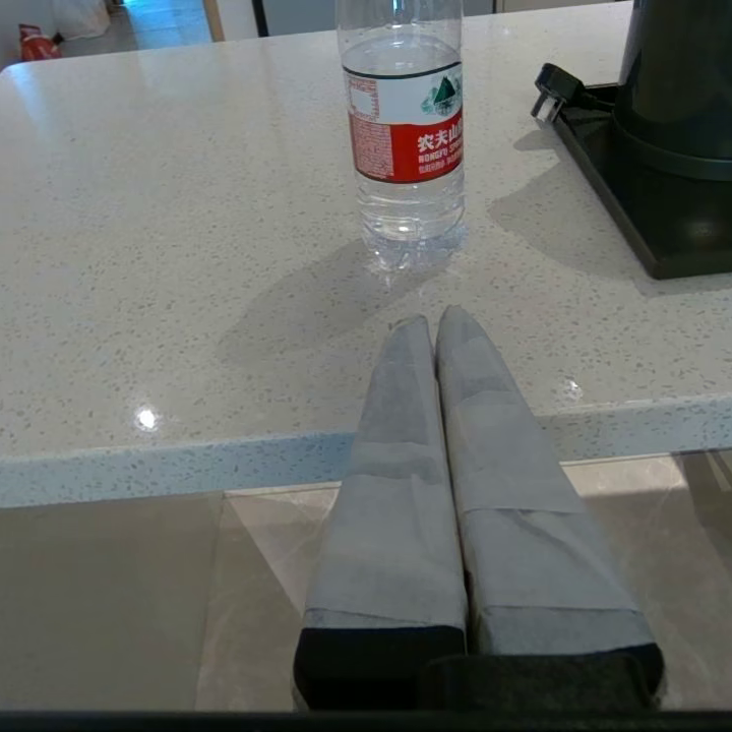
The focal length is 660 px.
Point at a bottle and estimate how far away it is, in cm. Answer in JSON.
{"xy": [400, 34], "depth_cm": 29.7}
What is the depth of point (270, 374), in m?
0.341
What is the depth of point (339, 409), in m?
0.320
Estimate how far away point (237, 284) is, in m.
0.399
